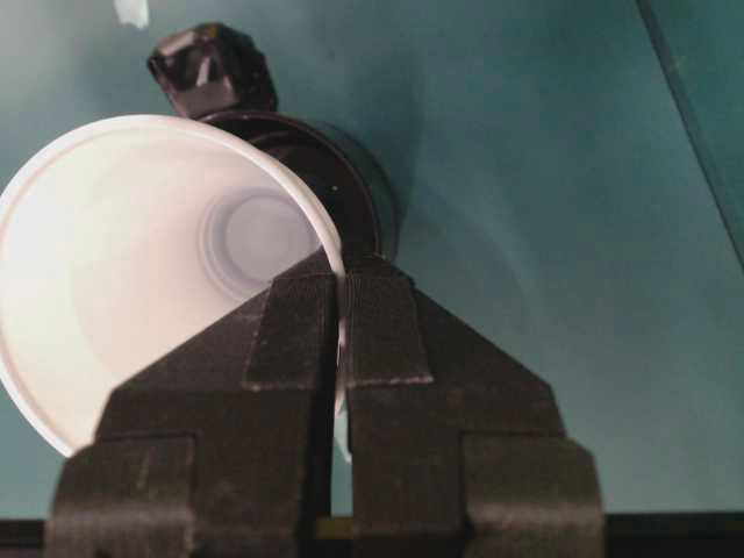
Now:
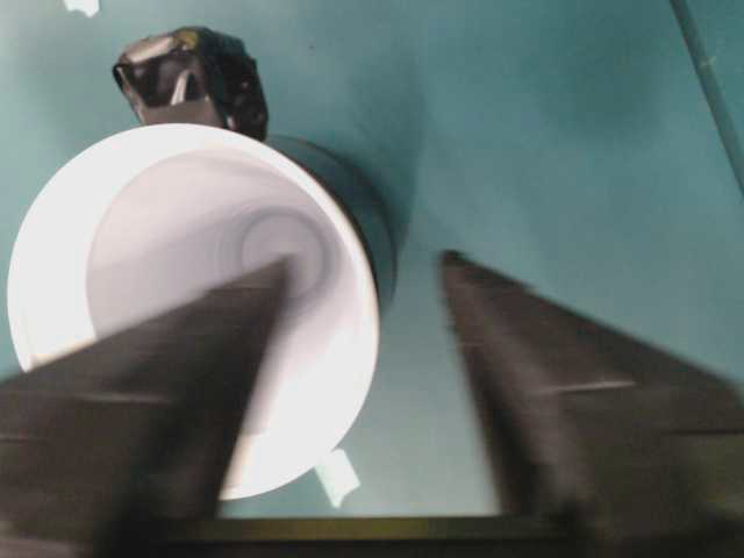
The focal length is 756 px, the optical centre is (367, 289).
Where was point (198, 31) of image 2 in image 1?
[216, 26]
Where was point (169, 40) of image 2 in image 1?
[192, 33]
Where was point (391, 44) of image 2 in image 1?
[392, 43]
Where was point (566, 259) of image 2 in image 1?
[546, 239]
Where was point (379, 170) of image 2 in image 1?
[380, 155]
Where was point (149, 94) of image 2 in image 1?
[178, 79]
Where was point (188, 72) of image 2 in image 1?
[210, 58]
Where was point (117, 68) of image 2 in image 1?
[152, 60]
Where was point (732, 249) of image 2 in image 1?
[696, 233]
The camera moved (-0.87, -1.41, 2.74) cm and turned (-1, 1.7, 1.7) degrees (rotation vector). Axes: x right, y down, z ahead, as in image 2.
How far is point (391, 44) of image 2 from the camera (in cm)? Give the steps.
Match in image 1: (392, 43)
Lens distortion: small
Corrected for the turn = (392, 43) rotated by (1, -1.7, -1.7) degrees = (362, 28)
Disparity in x = 362 - 391 = -29 px
Pixels from centre = 362 - 367 = -5 px
Depth = (focal length × move right - pixels from centre × move ahead) / disparity = (756 × (-0.87) - (-5) × 2.74) / (-29) = (-657.72 - (-13.7)) / (-29) = -644.02 / (-29) = 22.2 cm
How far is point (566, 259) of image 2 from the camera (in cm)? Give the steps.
Match in image 1: (546, 239)
Lens distortion: small
Corrected for the turn = (546, 239) rotated by (1, -1.7, -1.7) degrees = (521, 221)
Disparity in x = 521 - 566 = -45 px
Pixels from centre = 521 - 367 = 154 px
Depth = (focal length × move right - pixels from centre × move ahead) / disparity = (756 × (-0.87) - 154 × 2.74) / (-45) = (-657.72 - 421.96) / (-45) = -1079.68 / (-45) = 24.0 cm
